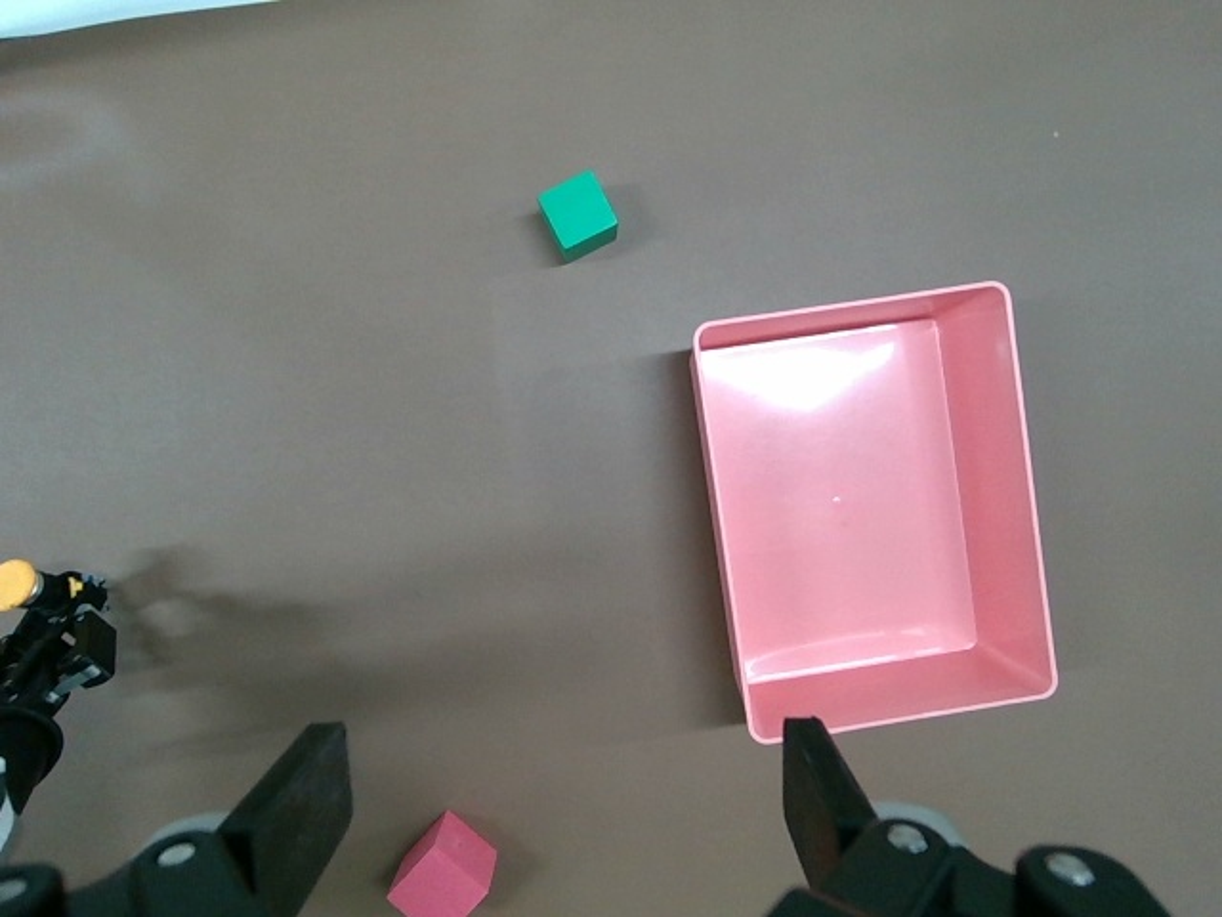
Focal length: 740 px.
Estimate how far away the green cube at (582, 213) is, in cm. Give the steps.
True size: about 5.2 cm
Endpoints: (550, 230), (608, 201)
Apparent size = sqrt((608 - 550)^2 + (230 - 201)^2) = 65 px
Depth = focal length * true size / apparent size = 740 * 5.2 / 65 = 59.2 cm
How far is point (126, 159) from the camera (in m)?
0.626
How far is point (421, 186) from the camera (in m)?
0.632
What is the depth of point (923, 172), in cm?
64.0
